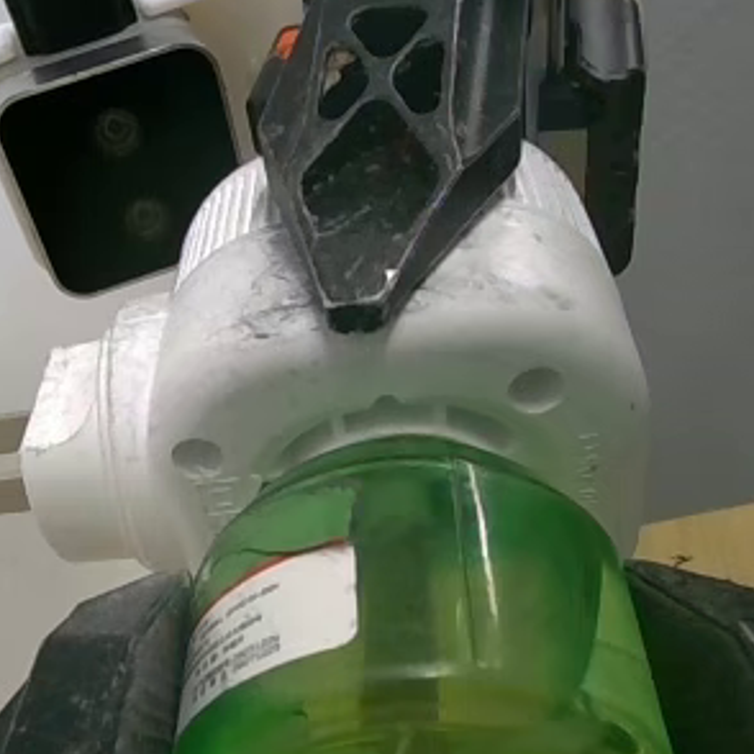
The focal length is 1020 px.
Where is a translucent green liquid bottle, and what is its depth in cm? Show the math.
Pixel: (421, 752)
Edge pixels: (185, 688), (652, 688)
Size in the image = 652 − 185 = 467 px
Real size ≈ 3.6 cm
Distance = focal length × real size ÷ size in the image = 1020 × 3.6 ÷ 467 = 7.9 cm
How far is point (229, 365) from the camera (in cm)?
9.3
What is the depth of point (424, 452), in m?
0.084
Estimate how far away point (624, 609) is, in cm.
8.4
